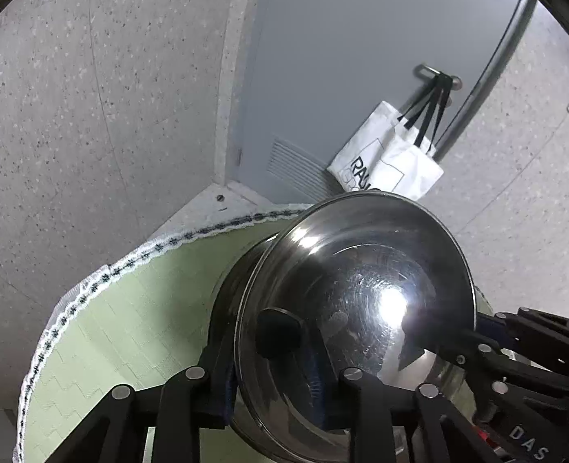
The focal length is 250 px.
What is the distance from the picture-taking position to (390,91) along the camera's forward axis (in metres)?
0.765

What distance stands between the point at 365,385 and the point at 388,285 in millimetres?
95

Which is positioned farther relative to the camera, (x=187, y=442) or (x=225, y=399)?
(x=225, y=399)

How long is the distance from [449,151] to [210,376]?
97.6cm

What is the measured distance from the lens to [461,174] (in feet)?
2.403

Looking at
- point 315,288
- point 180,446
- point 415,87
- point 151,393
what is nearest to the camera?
point 180,446

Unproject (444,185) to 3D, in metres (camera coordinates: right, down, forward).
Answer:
(0.603, -0.183, 0.806)

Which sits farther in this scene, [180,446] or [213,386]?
[213,386]

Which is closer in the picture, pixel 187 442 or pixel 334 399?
pixel 187 442

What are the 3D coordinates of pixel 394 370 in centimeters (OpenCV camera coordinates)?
(7.4, 9.0, 13.7)

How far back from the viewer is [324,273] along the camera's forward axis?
14.4 centimetres

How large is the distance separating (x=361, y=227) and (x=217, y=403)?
0.394ft

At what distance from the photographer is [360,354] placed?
5.36 inches

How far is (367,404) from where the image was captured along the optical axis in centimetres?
5.9

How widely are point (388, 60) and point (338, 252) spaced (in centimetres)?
88.8

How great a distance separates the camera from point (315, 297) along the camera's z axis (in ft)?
0.459

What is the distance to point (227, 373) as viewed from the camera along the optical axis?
0.258 ft

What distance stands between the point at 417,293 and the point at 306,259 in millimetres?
85

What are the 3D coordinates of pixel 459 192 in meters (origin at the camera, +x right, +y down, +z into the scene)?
(0.650, -0.155, 0.766)

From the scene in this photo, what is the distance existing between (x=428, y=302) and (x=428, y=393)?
0.338 feet

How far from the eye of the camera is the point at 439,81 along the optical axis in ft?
2.013

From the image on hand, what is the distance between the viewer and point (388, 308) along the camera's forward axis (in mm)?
149

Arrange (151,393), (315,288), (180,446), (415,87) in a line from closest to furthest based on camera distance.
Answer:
(180,446) < (151,393) < (315,288) < (415,87)
